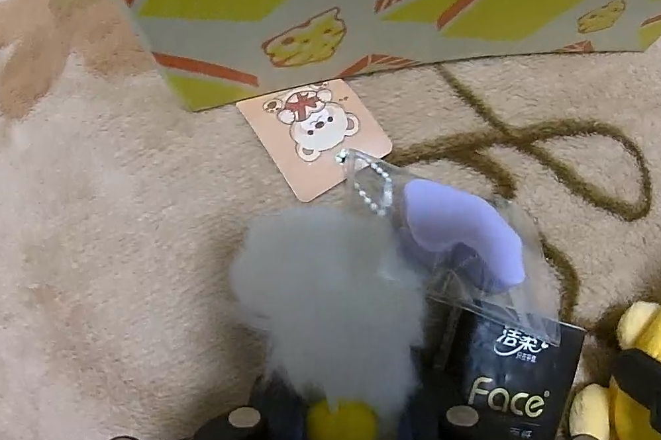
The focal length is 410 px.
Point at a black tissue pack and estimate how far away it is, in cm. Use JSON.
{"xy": [517, 379], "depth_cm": 11.2}
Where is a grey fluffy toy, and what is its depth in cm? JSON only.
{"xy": [325, 306], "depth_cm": 9.3}
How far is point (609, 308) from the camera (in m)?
0.140
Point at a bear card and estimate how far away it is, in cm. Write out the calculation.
Location: (318, 134)
Edge pixels: (269, 157), (359, 98)
Size in pixels = √((359 − 269)² + (157 − 98)²) = 108 px
Real size ≈ 4.0 cm
Distance = focal length × real size / size in pixels = 410 × 4.0 / 108 = 15.2 cm
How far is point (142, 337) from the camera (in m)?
0.124
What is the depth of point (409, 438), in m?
0.077
